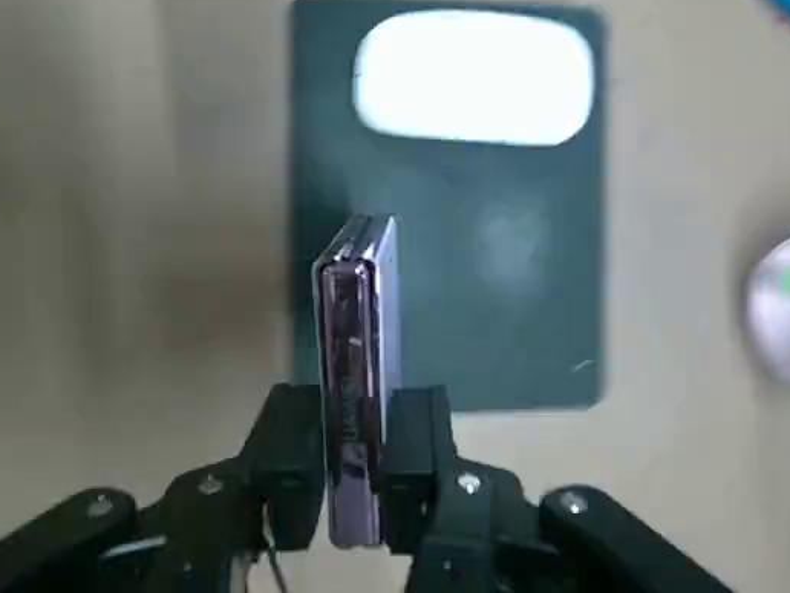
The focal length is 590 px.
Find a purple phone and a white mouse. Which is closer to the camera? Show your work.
Purple phone: at (355, 348), depth ≈ 12.1 cm
White mouse: at (473, 78), depth ≈ 28.0 cm
Depths: 12.1 < 28.0
Closer to the camera: purple phone
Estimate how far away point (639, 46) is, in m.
0.314
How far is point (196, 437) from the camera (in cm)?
28.6
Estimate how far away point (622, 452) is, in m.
0.317
